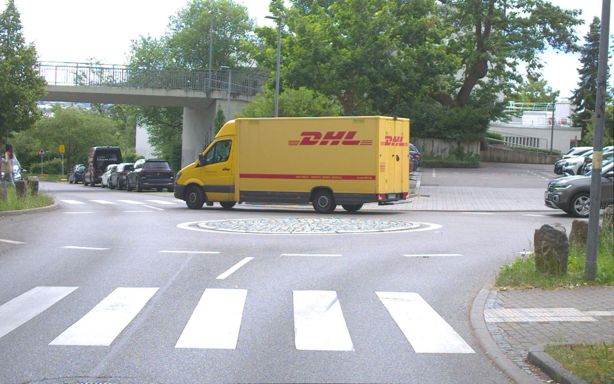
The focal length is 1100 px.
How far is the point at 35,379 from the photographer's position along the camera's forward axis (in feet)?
25.3

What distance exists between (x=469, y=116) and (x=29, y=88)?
96.2 feet

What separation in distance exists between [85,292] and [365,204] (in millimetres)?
17761

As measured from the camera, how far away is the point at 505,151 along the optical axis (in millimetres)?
67554

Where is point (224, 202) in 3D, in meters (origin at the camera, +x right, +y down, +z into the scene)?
(-2.37, 0.43, 32.23)

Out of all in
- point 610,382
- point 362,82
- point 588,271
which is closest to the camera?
point 610,382

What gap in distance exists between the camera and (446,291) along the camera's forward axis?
13273 millimetres

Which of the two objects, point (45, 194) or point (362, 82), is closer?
point (45, 194)

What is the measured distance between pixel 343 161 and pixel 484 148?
3314 centimetres

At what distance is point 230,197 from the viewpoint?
3201 centimetres

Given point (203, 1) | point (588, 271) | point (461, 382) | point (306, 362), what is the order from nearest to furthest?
point (461, 382) < point (306, 362) < point (588, 271) < point (203, 1)

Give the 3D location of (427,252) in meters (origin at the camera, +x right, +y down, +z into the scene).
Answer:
(2.05, 1.06, 18.36)

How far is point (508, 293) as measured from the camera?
42.3 ft

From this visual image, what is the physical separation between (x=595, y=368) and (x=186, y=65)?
203 ft

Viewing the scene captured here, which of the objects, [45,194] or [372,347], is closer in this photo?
[372,347]

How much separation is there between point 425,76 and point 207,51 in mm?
31529

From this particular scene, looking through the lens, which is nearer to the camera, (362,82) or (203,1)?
(362,82)

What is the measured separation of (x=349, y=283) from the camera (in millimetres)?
13798

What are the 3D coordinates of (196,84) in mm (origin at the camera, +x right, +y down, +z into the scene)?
(-6955, -6587, 69990)

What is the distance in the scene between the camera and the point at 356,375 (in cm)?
806

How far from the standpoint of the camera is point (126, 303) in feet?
38.2

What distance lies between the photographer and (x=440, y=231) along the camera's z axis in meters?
22.9

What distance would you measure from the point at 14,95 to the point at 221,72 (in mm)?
22348
